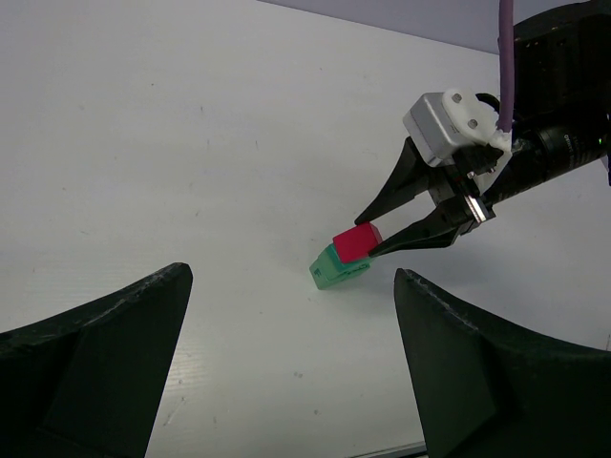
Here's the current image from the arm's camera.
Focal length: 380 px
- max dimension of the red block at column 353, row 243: 4.6 cm
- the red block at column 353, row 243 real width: 3.1 cm
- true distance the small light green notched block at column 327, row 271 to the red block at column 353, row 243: 5.1 cm
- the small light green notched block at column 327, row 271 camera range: 40.9 cm
